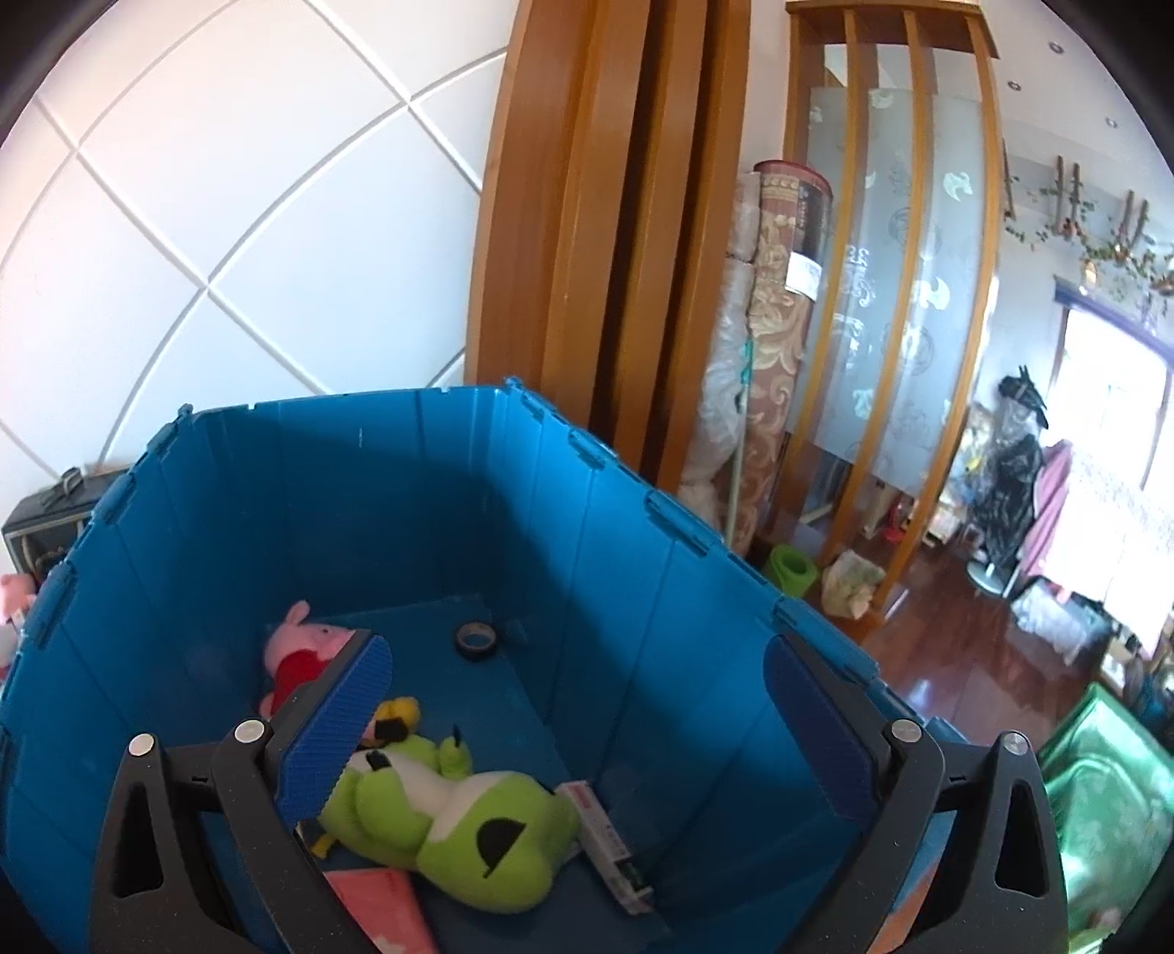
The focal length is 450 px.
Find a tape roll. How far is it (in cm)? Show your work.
Pixel: (478, 639)
Endpoints: (453, 641), (500, 641)
Span in the image = 500 - 453 = 47 px
Real span ≈ 5.7 cm
Distance = focal length · real span / span in the image = 450 · 5.7 / 47 = 54.6 cm
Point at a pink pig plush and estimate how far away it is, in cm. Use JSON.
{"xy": [301, 654], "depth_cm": 37.8}
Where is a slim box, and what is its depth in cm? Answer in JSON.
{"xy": [606, 845], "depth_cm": 31.0}
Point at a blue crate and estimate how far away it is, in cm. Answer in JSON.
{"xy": [624, 588], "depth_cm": 31.3}
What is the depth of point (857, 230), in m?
0.893
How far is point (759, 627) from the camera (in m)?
0.211
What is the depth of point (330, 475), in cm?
46.3
